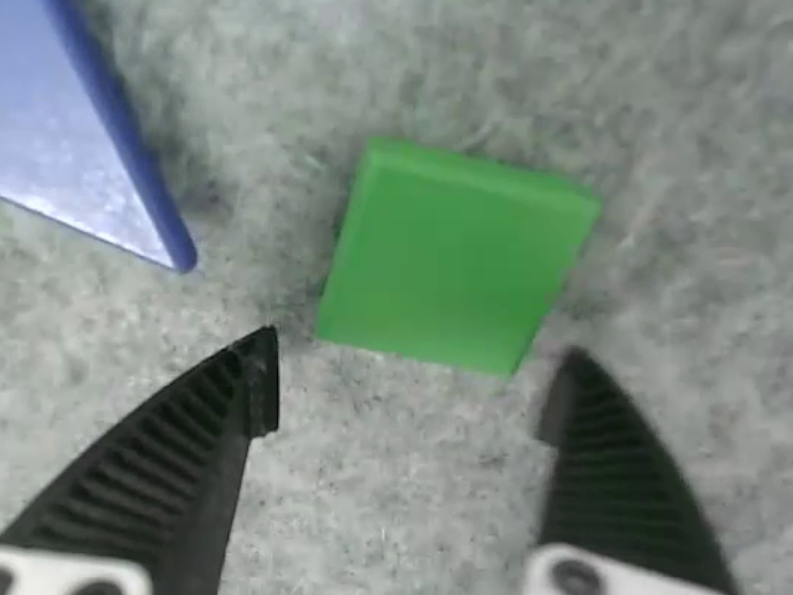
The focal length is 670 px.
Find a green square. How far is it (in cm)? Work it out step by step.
Pixel: (458, 247)
Endpoints: (341, 235), (562, 285)
Span in the image = sqrt((562 - 341)**2 + (285 - 235)**2) = 227 px
Physical span ~ 3.5 cm
Distance from the camera = focal length * physical span / span in the image = 670 * 3.5 / 227 = 10.3 cm
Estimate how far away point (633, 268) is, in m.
0.11
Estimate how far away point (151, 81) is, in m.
0.10
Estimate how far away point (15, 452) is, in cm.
13.4
